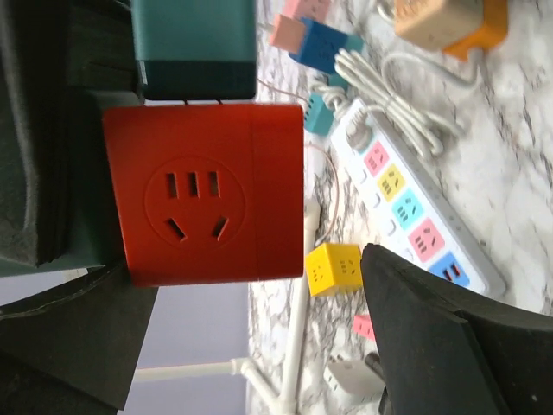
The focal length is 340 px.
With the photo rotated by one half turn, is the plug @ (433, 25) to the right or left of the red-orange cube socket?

left

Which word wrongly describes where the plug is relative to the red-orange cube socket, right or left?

left

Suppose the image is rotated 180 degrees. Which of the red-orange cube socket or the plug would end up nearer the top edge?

the red-orange cube socket

